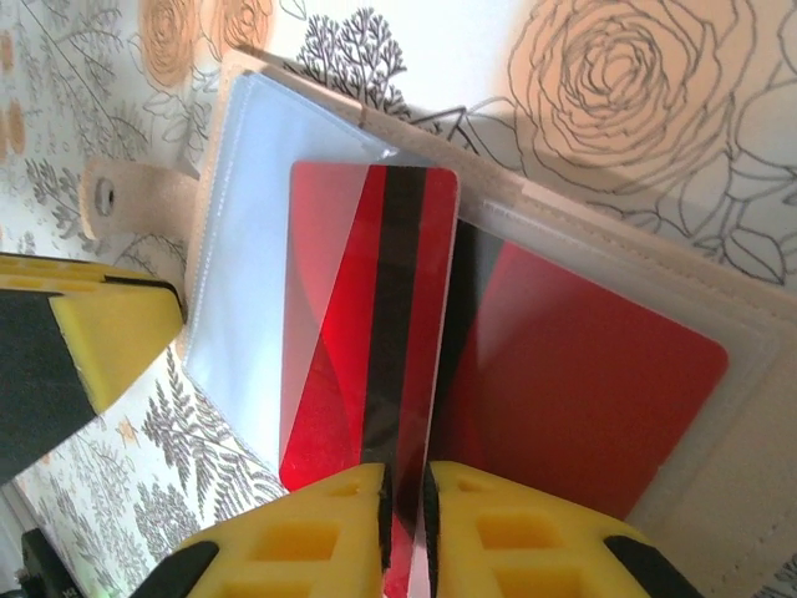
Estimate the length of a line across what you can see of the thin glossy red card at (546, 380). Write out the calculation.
Actual span ≈ 3.9 cm
Edge pixels: (463, 347), (681, 435)
Span in the image = sqrt((681 - 463)^2 + (435 - 347)^2) = 235 px
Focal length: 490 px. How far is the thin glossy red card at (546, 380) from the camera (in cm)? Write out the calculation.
Distance from the camera = focal length * actual span / span in the image = 490 * 3.9 / 235 = 8.1 cm
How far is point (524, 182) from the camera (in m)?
0.089
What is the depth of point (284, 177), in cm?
12.2
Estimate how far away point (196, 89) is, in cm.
15.2
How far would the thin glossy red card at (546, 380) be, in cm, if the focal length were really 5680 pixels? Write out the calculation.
Distance from the camera = focal length * actual span / span in the image = 5680 * 3.9 / 235 = 94.3 cm
